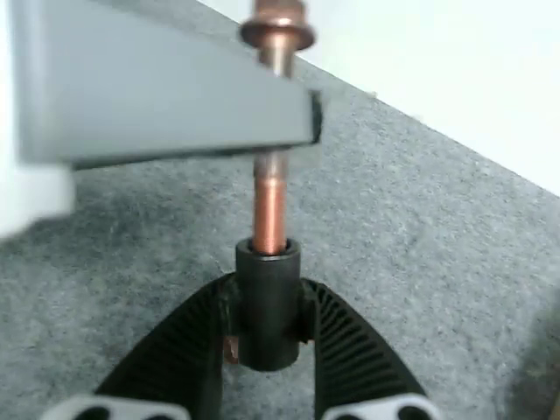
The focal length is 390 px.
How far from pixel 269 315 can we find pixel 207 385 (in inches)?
1.10

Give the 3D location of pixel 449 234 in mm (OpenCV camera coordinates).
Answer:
(130, 20, 323)

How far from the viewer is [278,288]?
0.102 m

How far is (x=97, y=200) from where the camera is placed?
26.9 cm

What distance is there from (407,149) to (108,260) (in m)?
0.303

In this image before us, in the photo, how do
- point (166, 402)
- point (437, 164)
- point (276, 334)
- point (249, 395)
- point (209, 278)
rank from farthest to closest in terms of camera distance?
1. point (437, 164)
2. point (209, 278)
3. point (249, 395)
4. point (276, 334)
5. point (166, 402)

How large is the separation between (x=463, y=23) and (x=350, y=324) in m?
0.395

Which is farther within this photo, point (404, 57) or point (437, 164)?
point (404, 57)

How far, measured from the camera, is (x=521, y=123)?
0.400 metres

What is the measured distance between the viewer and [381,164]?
0.378 meters

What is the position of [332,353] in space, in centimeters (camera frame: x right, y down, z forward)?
(1.0, 3.3, 9.1)

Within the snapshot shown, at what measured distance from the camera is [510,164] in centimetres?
42.2

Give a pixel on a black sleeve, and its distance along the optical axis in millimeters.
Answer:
(266, 297), 102 millimeters

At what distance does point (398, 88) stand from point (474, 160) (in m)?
0.120

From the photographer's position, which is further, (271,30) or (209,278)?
(209,278)

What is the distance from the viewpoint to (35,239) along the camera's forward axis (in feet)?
0.777

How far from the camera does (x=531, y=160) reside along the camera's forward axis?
1.342 feet

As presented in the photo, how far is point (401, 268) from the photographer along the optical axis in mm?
283
